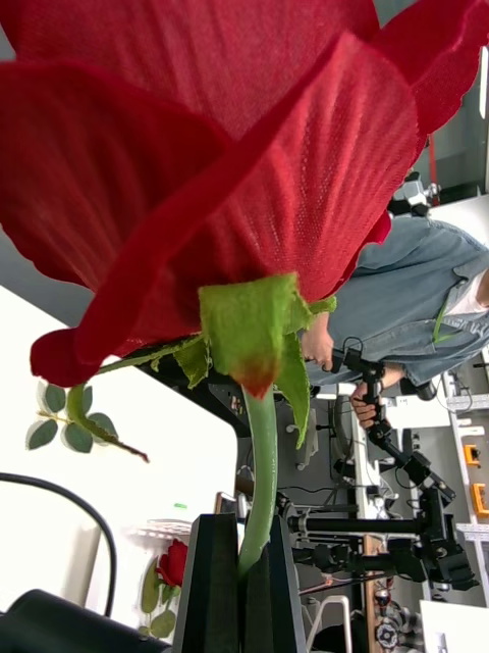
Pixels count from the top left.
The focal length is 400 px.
Prompt: What is the distance between the camera and point (382, 621)?
A: 225 centimeters
B: 420 centimeters
Response: A

Prompt: Point (210, 485) is how far from the camera?
A: 145 centimeters
B: 86 centimeters
C: 415 centimeters
D: 245 centimeters
Response: B

Prompt: Compute the depth of point (231, 398) in camera coordinates.
A: 1022 centimeters
B: 2174 centimeters
C: 226 centimeters
D: 481 centimeters
Response: C

Prompt: What's the z-distance of point (396, 559) from the camera?
A: 151 centimeters
B: 82 centimeters
C: 278 centimeters
Response: B

